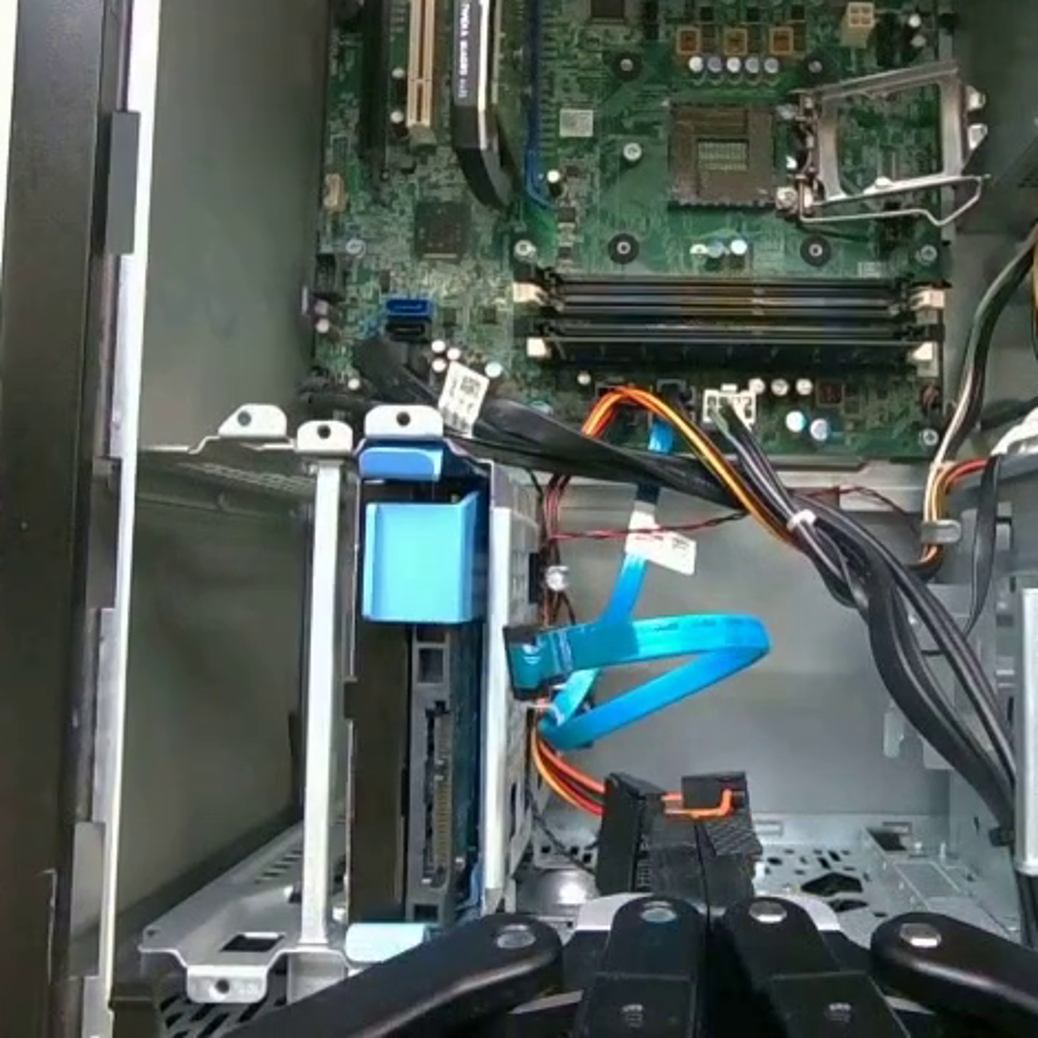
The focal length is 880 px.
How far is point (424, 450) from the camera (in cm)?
19.5
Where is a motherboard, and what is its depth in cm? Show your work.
Position in the image: (565, 168)
Edge pixels: (322, 222), (937, 222)
Size in the image = 937 − 322 = 615 px
Physical size ≈ 24.0 cm
Depth = focal length × physical size / size in the image = 880 × 24.0 / 615 = 34.3 cm
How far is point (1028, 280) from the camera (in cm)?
34.3
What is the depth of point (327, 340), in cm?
33.9
